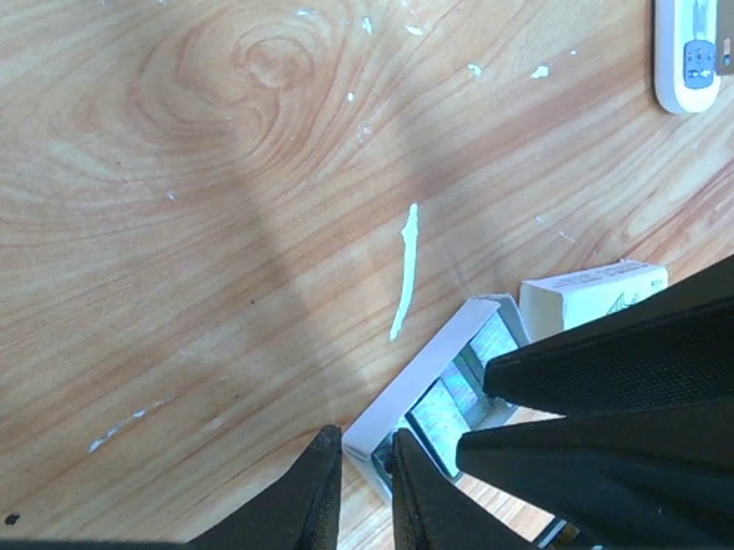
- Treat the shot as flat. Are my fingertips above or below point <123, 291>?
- Below
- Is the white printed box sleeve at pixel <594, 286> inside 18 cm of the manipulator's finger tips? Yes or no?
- Yes
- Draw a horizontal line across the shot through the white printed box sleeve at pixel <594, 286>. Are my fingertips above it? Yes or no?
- No
